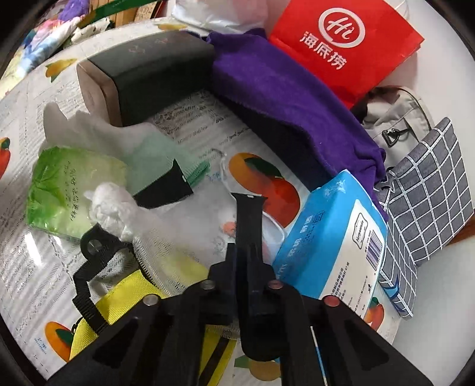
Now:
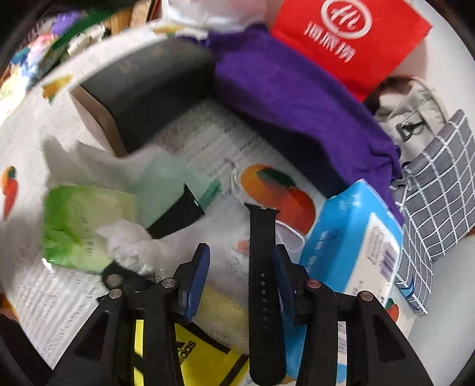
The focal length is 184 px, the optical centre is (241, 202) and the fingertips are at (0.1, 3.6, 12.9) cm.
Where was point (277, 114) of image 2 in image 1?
[268, 108]
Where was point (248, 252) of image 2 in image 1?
[235, 234]
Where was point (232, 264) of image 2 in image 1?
[218, 243]
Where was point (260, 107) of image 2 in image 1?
[252, 100]
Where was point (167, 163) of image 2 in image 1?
[160, 140]
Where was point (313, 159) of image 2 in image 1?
[299, 152]
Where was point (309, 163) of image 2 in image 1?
[295, 156]
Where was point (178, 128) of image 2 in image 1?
[172, 113]
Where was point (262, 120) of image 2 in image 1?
[253, 110]
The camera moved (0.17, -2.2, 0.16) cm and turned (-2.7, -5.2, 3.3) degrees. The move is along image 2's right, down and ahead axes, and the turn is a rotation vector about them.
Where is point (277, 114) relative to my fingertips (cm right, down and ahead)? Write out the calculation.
In image 1: (268, 108)
Lens distortion: too large to triangulate
Depth: about 15.3 cm
Right of the camera: about 3.4 cm
Down from the camera: about -8.1 cm
From the fingertips = (right, down, depth) - fingertips = (3.4, -8.1, 15.3) - (0.1, 3.6, 12.9) = (3.3, -11.7, 2.4) cm
Would closing now pinch that exact spot? no
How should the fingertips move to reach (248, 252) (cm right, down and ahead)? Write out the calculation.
In image 1: (235, 234)
Lens distortion: small
With the camera's turn undone = (235, 234) rotated by (2.7, 5.2, -3.3) degrees = (253, 225)
Shift in y = 225 - 252 = -27 px
Pixels from centre = 225 - 202 = 23 px
Depth = (focal length * move down - pixels from centre * move ahead) / shift = (184 * (-2.2) - 23 * 0.16) / (-27) = (-404.8 - 3.68) / (-27) = -408.48 / (-27) = 15.1 cm
Right of the camera = (x - centre x) * depth / focal length = (248 - 241) * 15.1 / 184 = 0.6 cm
Down from the camera = (y - centre y) * depth / focal length = (252 - 202) * 15.1 / 184 = 4.1 cm
From the fingertips = (right, down, depth) - fingertips = (0.6, 4.1, 15.1) - (0.1, 3.6, 12.9) = (0.5, 0.5, 2.2) cm
Would closing now pinch that exact spot? no
